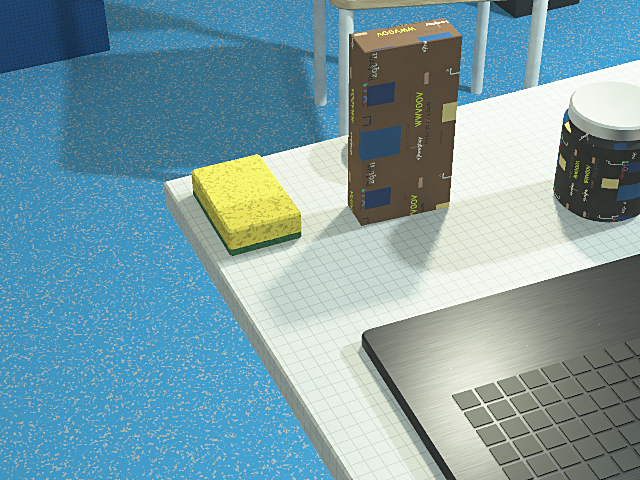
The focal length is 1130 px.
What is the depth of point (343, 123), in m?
2.27
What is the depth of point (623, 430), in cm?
81.3
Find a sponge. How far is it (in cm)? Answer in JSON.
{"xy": [246, 204], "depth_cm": 101.1}
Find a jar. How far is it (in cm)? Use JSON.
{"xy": [600, 153], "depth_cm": 98.6}
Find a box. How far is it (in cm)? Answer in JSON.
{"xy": [402, 119], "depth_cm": 97.5}
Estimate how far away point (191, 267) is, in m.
2.20
